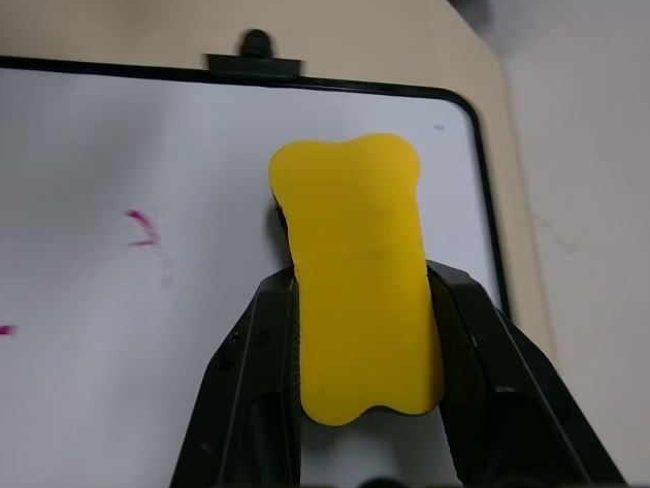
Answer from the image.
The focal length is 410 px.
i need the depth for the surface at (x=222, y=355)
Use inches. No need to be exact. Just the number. 3
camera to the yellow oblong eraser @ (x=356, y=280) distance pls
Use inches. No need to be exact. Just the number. 4
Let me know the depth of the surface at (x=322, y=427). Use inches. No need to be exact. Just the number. 4
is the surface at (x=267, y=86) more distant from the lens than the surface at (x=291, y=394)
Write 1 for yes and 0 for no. 1
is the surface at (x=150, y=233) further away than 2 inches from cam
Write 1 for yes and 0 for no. 1
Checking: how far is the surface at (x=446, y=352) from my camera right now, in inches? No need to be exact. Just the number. 3
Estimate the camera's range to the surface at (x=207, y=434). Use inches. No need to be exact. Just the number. 2
